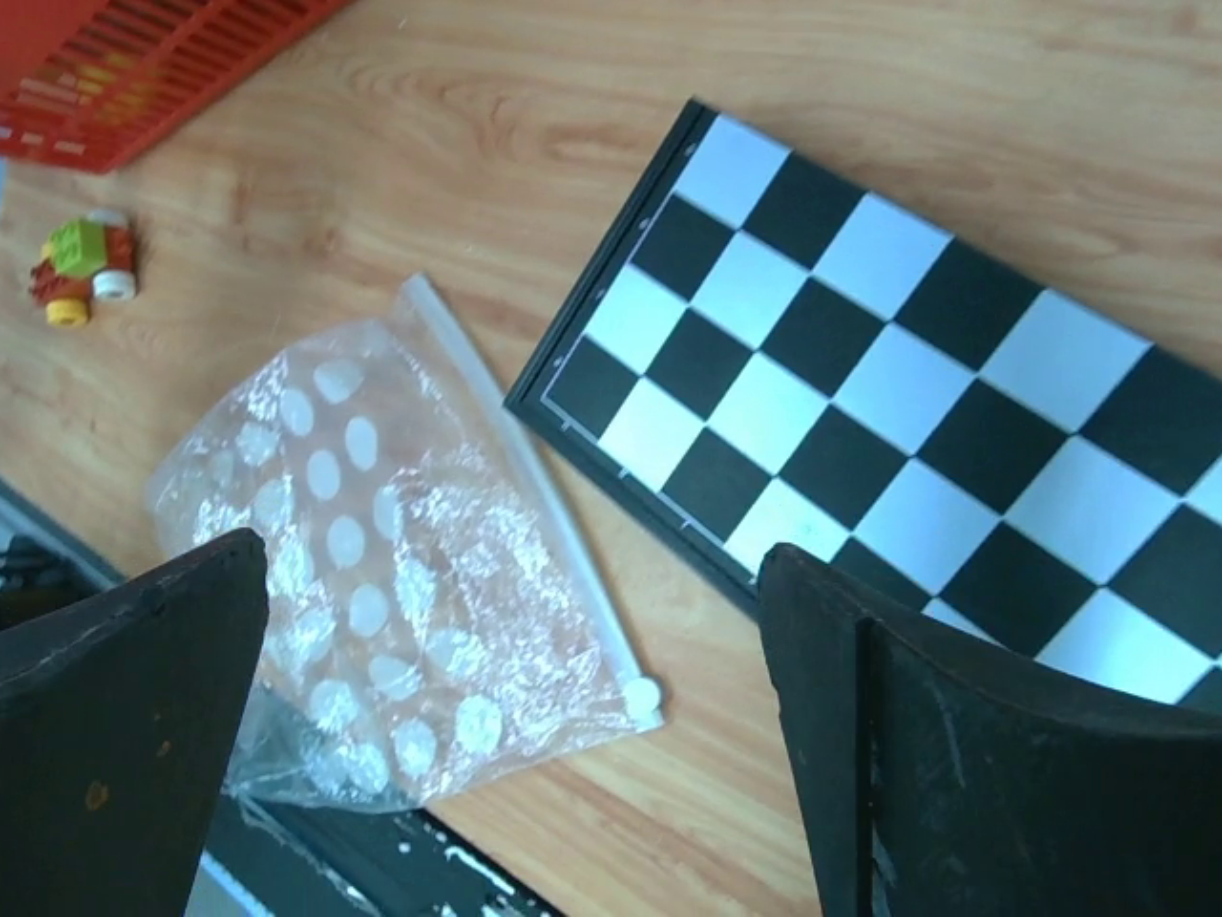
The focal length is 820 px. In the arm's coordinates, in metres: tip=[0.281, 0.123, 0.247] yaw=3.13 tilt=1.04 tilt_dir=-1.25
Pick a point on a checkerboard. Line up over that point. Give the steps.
Checkerboard: pixel (965, 365)
Where the gripper would land: (802, 530)
Error right in the picture ≈ 0.067 m
Error up in the picture ≈ 0.058 m
Picture right, in the arm's axes = (cos(yaw), sin(yaw)) = (cos(3.13), sin(3.13)) = (-1.000, 0.012)
Picture up, in the arm's axes = (-sin(yaw), cos(yaw)) = (-0.012, -1.000)
Move = error right * picture right + error up * picture up = 0.067 * (-1.000, 0.012) + 0.058 * (-0.012, -1.000) = (-0.068, -0.057) m
Goal = tip + move = (0.281, 0.123) + (-0.068, -0.057) = (0.213, 0.066) m
Distance to move = sqrt((-0.068)^2 + (-0.057)^2) = 0.089 m
Lined up before the move (within 0.02 m)? 0.089 >= 0.02, so no
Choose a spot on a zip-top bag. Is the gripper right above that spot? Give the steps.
Zip-top bag: pixel (375, 575)
Where the gripper would land: (802, 530)
Error right in the picture ≈ -0.230 m
Error up in the picture ≈ -0.026 m
Picture right, in the arm's axes = (cos(yaw), sin(yaw)) = (cos(3.13), sin(3.13)) = (-1.000, 0.012)
Picture up, in the arm's axes = (-sin(yaw), cos(yaw)) = (-0.012, -1.000)
Move = error right * picture right + error up * picture up = -0.230 * (-1.000, 0.012) + (-0.026) * (-0.012, -1.000) = (0.230, 0.023) m
Goal = tip + move = (0.281, 0.123) + (0.230, 0.023) = (0.511, 0.146) m
Distance to move = sqrt(0.230^2 + 0.023^2) = 0.231 m
Lined up (within 0.02 m)? 0.231 >= 0.02, so no
